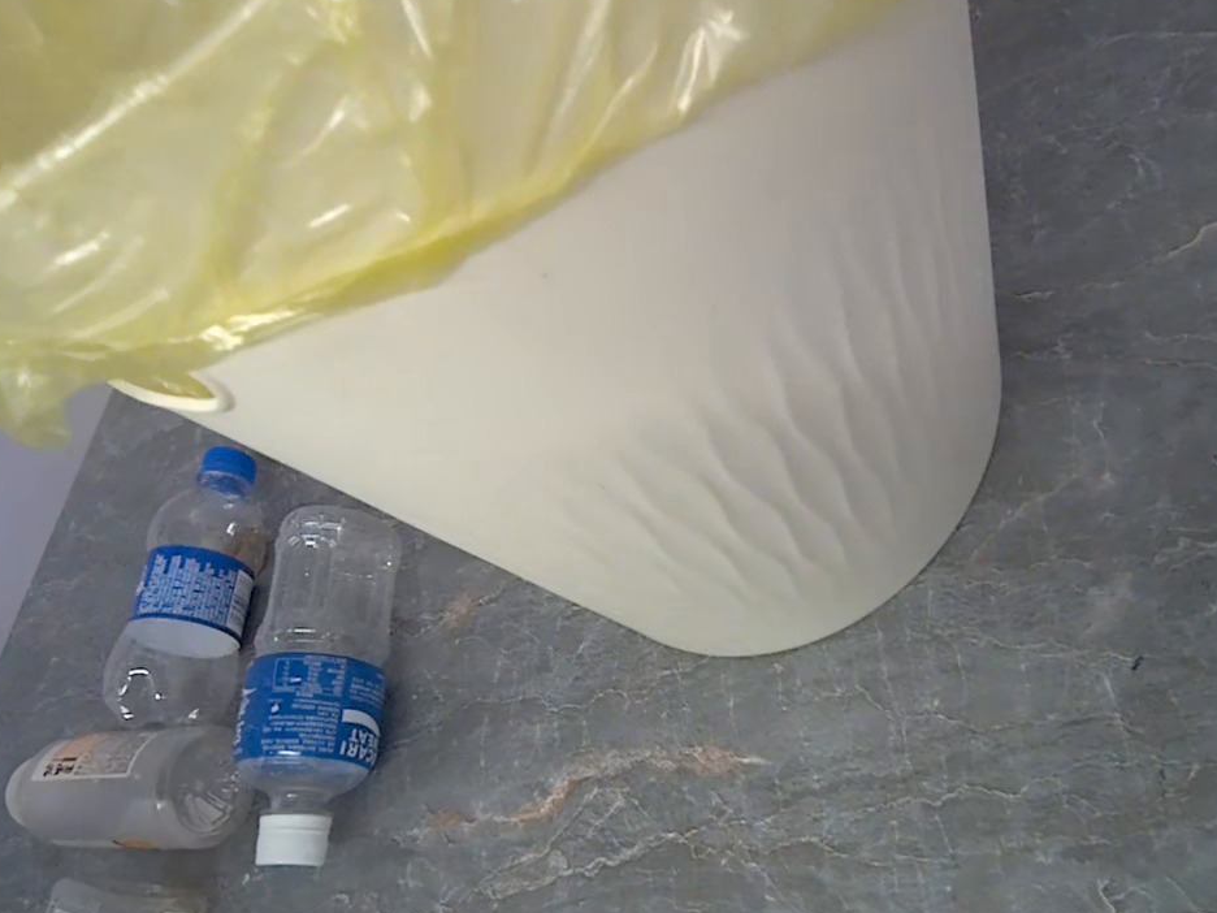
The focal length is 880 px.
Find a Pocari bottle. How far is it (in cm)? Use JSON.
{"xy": [316, 691], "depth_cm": 40.8}
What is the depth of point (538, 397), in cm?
17.7
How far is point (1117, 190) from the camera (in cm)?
37.6
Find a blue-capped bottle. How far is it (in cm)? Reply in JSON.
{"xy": [177, 653], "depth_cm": 47.3}
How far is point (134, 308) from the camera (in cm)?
13.6
